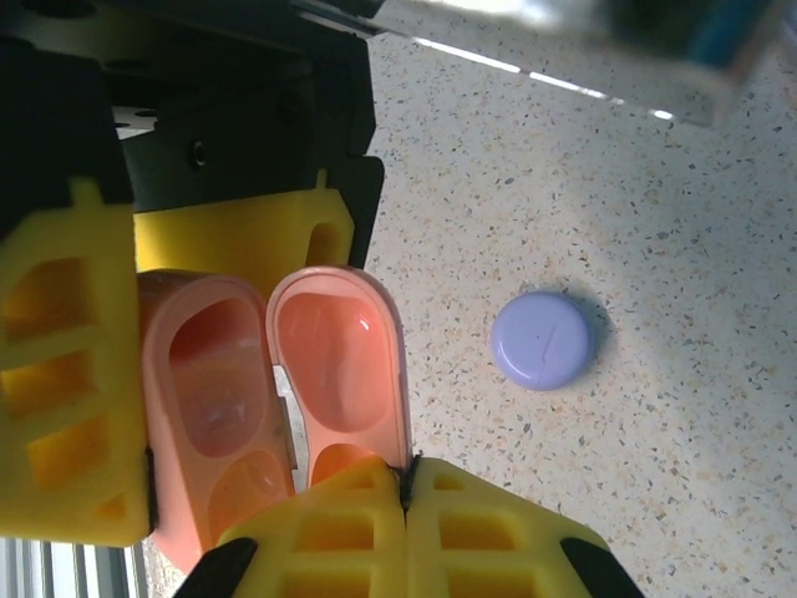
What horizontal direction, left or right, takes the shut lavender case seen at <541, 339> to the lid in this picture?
left
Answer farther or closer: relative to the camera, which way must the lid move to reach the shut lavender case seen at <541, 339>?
farther
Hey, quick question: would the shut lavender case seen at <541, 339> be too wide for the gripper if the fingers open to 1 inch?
yes
